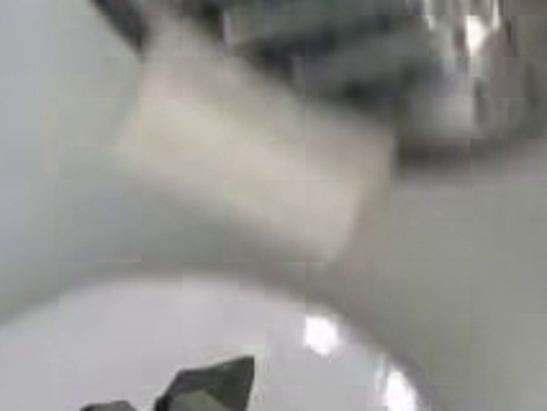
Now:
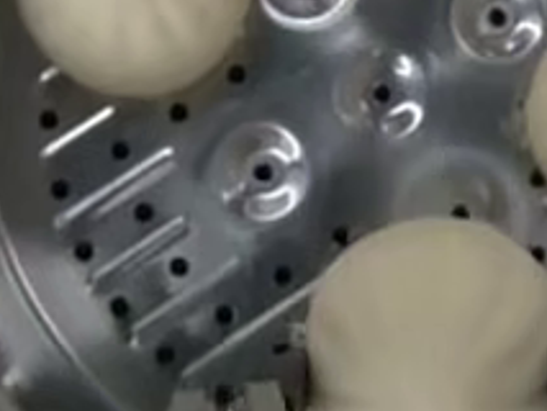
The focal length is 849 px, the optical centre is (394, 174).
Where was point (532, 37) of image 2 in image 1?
out of view
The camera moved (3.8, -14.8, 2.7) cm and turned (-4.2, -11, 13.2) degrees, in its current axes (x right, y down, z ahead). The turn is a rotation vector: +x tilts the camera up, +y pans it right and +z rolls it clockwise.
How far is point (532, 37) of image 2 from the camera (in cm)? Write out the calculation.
In image 1: out of view, so can't triangulate
Depth ~ 30.0 cm
